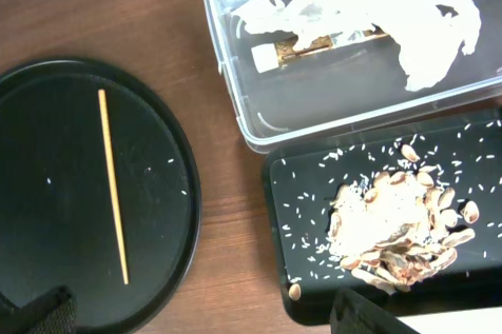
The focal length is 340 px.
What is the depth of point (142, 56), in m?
0.424
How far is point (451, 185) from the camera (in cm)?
35.7
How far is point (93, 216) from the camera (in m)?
0.431
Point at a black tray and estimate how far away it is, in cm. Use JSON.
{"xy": [494, 280], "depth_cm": 35.1}
